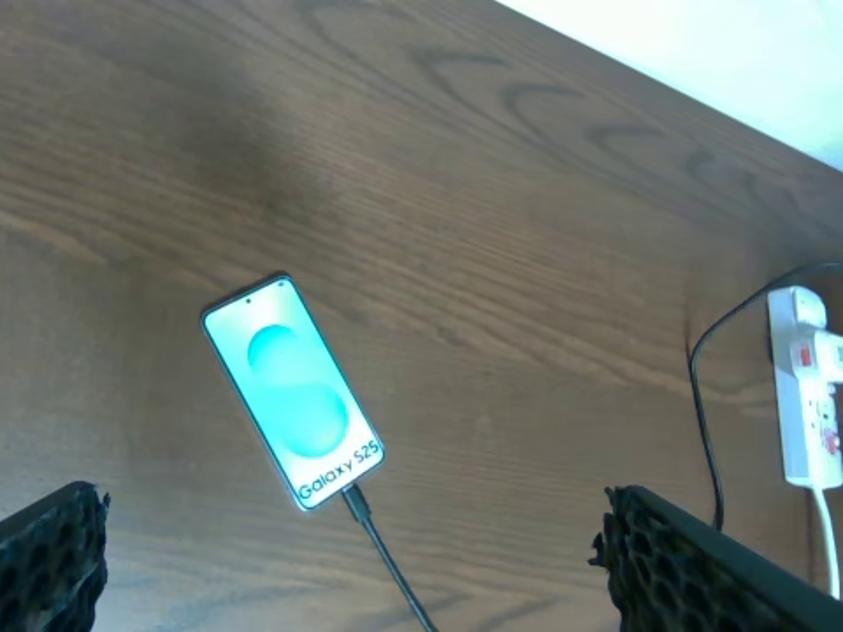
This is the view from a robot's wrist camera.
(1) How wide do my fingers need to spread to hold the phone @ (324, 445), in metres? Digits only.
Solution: 0.068
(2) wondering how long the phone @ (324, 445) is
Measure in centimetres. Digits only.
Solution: 14.7
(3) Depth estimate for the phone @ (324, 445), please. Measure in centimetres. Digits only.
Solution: 38.2
